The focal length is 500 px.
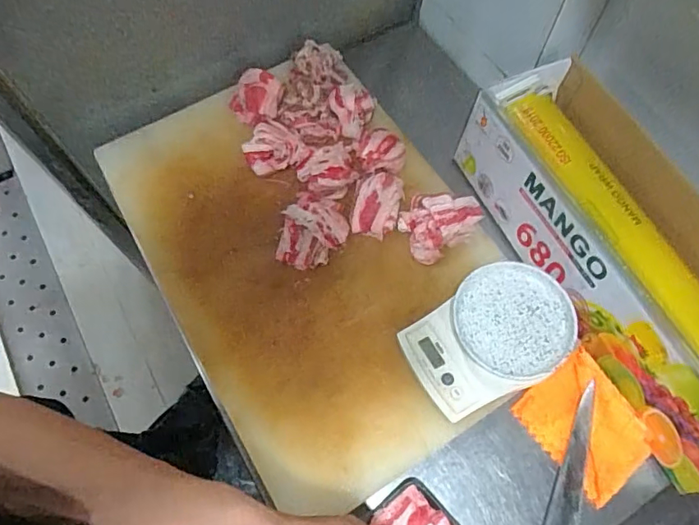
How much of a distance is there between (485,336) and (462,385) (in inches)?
2.42

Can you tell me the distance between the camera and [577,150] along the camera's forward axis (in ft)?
2.003

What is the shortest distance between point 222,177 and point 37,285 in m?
1.156

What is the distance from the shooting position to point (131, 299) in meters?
1.541

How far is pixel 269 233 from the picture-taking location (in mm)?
661

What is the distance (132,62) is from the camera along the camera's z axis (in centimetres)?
70.5

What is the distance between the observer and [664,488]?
55.8cm

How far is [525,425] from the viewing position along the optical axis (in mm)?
582

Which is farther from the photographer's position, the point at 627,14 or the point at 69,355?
the point at 69,355

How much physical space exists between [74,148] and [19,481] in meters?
0.551

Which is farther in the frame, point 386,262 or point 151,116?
point 151,116

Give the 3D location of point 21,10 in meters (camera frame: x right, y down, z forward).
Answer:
(-0.402, -0.309, 0.621)

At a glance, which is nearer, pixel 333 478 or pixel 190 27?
pixel 333 478

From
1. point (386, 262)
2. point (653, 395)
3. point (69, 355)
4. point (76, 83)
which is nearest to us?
point (653, 395)

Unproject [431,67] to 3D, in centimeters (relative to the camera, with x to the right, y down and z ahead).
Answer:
(13.4, -31.8, 82.2)

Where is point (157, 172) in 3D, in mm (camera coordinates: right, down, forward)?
(-272, -127, 713)

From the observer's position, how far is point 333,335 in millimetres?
608

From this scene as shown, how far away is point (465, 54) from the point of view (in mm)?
771

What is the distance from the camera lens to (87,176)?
787 mm

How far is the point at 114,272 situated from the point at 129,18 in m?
1.078

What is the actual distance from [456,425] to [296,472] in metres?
0.188

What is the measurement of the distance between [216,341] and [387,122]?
1.250ft

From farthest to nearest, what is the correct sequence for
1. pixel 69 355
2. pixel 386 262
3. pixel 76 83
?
pixel 69 355 > pixel 76 83 > pixel 386 262
